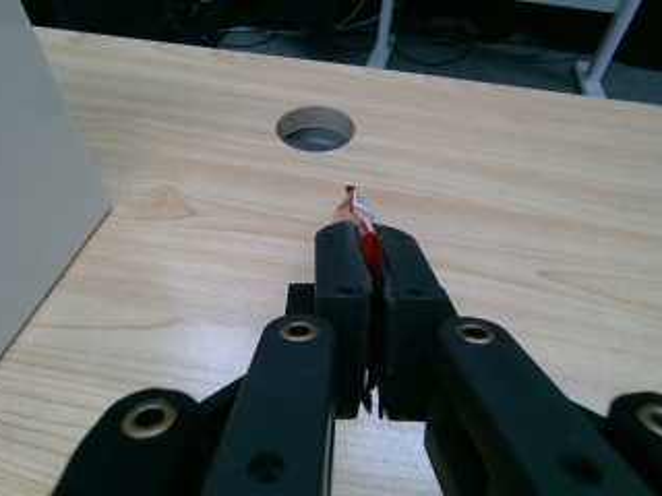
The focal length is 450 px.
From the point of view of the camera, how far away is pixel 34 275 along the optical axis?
184mm

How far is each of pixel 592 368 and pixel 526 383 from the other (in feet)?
0.487

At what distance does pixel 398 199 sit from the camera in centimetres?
24.4

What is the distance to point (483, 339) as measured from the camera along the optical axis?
72 millimetres

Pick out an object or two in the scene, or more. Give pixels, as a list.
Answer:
- thin red packet (360, 220)

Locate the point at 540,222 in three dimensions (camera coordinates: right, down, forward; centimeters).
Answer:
(11.0, -1.4, 23.7)

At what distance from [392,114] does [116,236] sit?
7.29 inches

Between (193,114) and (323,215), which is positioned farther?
(193,114)

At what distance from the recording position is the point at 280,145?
0.272m

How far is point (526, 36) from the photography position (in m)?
1.816

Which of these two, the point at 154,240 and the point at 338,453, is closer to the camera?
the point at 338,453

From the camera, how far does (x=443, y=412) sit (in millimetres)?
75

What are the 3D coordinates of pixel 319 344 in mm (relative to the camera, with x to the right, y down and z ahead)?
(-2, 15, 70)

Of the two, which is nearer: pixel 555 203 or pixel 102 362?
pixel 102 362

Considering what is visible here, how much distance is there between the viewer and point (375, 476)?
0.153 m

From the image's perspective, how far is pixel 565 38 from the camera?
177.7 centimetres

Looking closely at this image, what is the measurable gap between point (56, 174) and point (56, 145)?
0.48 inches

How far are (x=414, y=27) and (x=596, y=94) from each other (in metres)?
0.731
